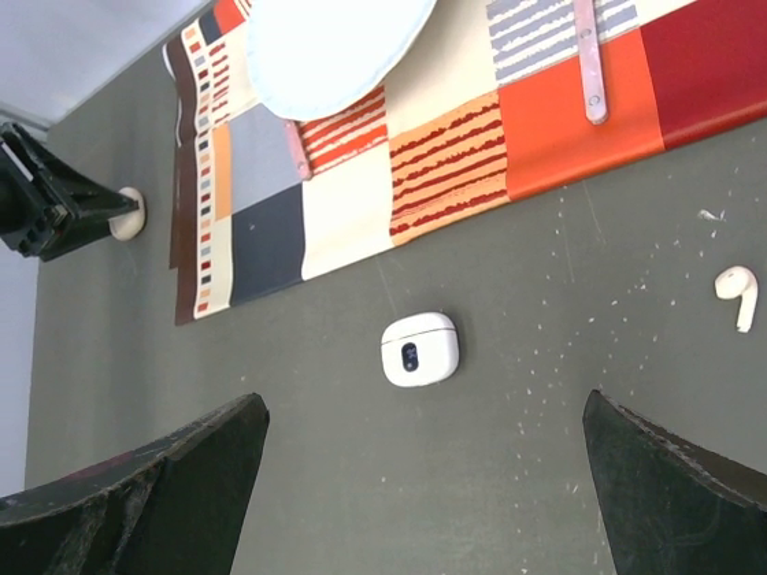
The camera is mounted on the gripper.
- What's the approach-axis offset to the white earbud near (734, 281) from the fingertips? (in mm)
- 105 mm
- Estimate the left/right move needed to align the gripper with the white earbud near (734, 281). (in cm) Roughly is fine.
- 15 cm right
